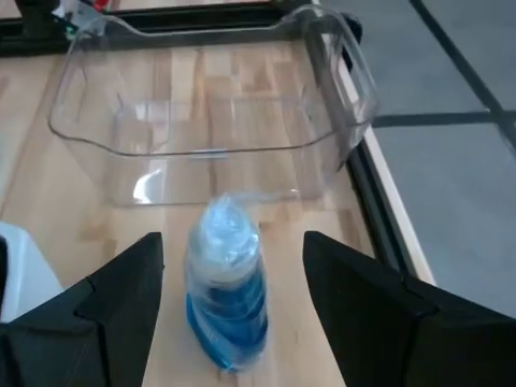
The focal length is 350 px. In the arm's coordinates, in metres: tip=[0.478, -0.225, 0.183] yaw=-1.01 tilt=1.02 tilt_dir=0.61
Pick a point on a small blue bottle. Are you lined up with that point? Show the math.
Small blue bottle: at (226, 284)
Where the gripper would land if lowered vertically: (239, 324)
Offset right in the image ≈ -0.005 m
Offset up in the image ≈ 0.008 m
Image right, in the arm's axes = (cos(yaw), sin(yaw)) = (cos(-1.01), sin(-1.01)) = (0.532, -0.847)
Image up, in the arm's axes = (-sin(yaw), cos(yaw)) = (0.847, 0.532)
Move = offset right × image right + offset up × image up = -0.005 × (0.532, -0.847) + 0.008 × (0.847, 0.532) = (0.004, 0.008) m
Goal = tip + move = (0.478, -0.225) + (0.004, 0.008) = (0.482, -0.217) m
Length of the move = √(0.004² + 0.008²) = 0.009 m
Lined up (within 0.02 m)? 0.009 < 0.02, so yes
